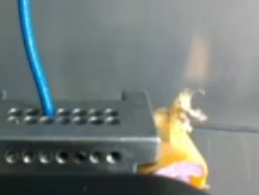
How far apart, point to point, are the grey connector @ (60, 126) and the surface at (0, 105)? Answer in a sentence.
The real-world distance between the grey connector @ (60, 126) and the surface at (0, 105) is approximately 1.7 centimeters.
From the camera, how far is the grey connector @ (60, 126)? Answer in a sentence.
The z-distance from the camera to the grey connector @ (60, 126) is 11.4 centimeters.
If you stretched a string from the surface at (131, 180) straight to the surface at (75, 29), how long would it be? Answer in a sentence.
The vector from the surface at (131, 180) to the surface at (75, 29) has a length of 16.0 centimeters.
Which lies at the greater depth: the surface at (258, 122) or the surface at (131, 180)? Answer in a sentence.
Of the surface at (258, 122) and the surface at (131, 180), the one with the larger depth is the surface at (258, 122).
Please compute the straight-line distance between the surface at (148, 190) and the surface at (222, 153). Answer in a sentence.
Going straight from the surface at (148, 190) to the surface at (222, 153) covers 16.2 centimeters.
